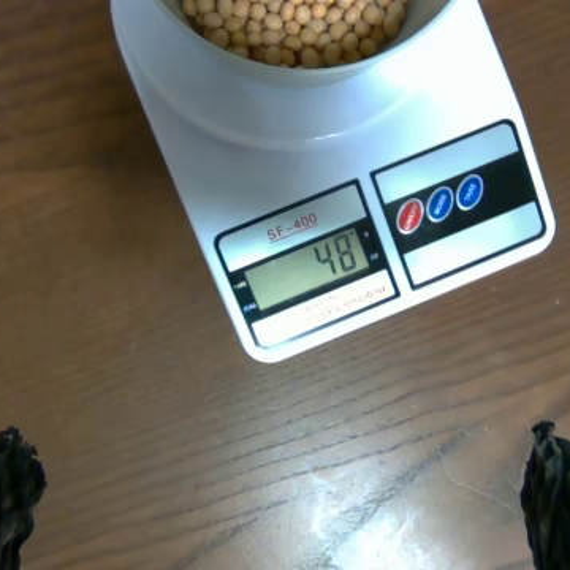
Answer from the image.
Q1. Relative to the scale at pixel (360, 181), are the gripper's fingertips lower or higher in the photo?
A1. lower

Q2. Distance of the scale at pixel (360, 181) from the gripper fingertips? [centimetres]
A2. 15.3 centimetres

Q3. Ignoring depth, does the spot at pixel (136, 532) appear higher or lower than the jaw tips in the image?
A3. lower

